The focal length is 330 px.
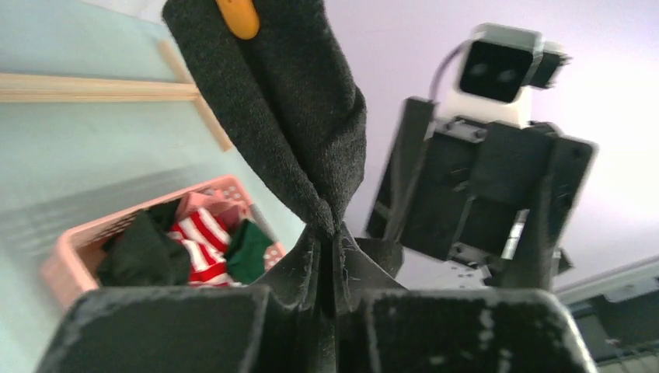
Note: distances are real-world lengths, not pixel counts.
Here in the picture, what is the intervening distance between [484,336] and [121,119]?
0.640 metres

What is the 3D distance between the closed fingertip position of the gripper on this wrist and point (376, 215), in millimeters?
86

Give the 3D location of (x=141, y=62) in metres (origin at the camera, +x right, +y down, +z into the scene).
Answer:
(-0.373, -0.247, 0.653)

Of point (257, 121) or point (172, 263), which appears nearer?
point (257, 121)

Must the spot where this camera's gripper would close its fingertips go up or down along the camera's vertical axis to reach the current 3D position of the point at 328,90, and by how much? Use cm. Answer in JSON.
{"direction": "up", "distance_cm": 5.3}

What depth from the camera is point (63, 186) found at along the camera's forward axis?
420mm

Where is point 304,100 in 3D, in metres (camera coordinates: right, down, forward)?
(-0.010, -0.031, 0.119)

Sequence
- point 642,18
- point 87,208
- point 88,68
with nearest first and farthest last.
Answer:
point 87,208 → point 88,68 → point 642,18

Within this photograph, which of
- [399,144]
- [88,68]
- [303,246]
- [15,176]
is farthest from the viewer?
[88,68]

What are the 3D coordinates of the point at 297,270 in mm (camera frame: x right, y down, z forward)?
(-9, 22, 89)

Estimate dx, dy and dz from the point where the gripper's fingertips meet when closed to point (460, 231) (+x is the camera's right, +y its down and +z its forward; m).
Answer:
(0.090, 0.013, 0.079)

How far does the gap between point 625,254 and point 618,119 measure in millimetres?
314

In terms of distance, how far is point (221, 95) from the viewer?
0.116 meters

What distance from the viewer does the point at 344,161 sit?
0.130 m

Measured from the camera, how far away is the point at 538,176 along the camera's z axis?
21.1cm

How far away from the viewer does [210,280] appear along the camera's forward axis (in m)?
0.439

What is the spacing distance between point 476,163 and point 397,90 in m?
0.695

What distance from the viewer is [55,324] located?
34.8 cm

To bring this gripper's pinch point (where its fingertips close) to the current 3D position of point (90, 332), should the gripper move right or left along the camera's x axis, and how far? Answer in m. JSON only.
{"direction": "left", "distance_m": 0.021}

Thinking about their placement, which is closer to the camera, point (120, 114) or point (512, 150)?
point (512, 150)

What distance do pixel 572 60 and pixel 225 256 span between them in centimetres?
81.9

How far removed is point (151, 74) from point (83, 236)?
16.80 inches

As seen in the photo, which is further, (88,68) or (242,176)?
(242,176)

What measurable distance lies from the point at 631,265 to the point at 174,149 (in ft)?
3.377

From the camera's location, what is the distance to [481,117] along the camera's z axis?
0.239 meters

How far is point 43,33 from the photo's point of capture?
507mm

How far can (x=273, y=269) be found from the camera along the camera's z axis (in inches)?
3.59
